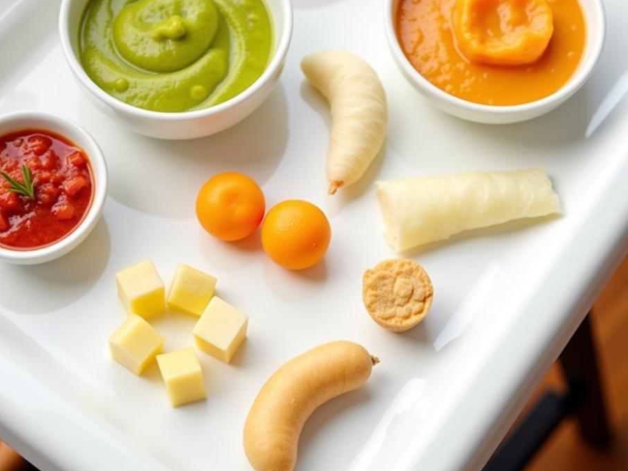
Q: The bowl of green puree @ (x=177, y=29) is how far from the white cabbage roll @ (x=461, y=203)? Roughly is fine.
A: Roughly 143mm.
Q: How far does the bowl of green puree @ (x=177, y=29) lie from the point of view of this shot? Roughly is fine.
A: About 647mm from the camera.
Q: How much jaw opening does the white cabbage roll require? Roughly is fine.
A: 24mm or so.
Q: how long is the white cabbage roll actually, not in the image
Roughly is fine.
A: 72mm or so.
